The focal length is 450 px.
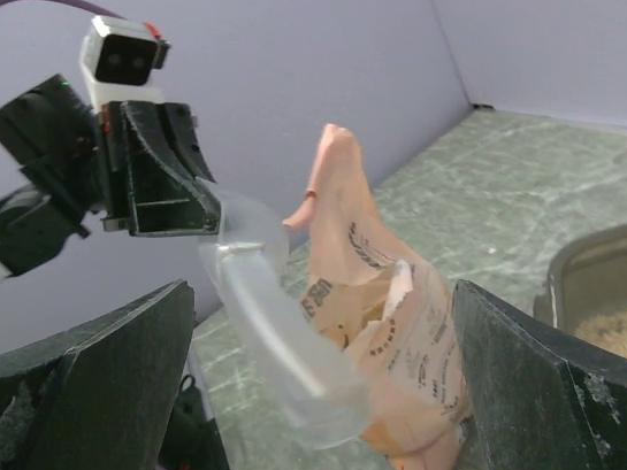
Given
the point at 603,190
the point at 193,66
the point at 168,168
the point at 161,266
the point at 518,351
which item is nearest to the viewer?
the point at 518,351

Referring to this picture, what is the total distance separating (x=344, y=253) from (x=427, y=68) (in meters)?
0.673

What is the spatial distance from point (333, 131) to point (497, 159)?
449 mm

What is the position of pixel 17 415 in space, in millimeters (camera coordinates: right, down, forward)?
(-45, 28, 71)

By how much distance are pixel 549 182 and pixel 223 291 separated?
57.9 centimetres

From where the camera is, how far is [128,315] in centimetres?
11.1

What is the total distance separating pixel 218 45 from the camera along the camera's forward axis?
73.0cm

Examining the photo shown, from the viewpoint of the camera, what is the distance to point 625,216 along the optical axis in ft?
1.706

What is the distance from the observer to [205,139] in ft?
2.534

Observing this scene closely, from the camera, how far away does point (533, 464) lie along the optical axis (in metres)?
0.085

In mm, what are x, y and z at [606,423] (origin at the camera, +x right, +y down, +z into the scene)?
(42, 27, 61)

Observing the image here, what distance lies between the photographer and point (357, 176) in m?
0.435

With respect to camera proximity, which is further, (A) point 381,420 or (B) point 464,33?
(B) point 464,33

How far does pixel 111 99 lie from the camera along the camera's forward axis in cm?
34.5

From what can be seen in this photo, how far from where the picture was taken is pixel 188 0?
27.28 inches

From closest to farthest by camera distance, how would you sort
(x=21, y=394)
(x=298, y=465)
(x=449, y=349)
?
(x=21, y=394)
(x=449, y=349)
(x=298, y=465)

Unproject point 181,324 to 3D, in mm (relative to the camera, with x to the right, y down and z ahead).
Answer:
(-40, 27, 139)

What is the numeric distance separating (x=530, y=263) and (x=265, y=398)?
0.386m

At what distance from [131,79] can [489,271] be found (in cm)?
45.7

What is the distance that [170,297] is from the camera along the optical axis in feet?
0.433

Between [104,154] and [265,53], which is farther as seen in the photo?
[265,53]

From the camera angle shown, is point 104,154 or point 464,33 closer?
point 104,154

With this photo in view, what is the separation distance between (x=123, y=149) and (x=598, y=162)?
60.8 centimetres
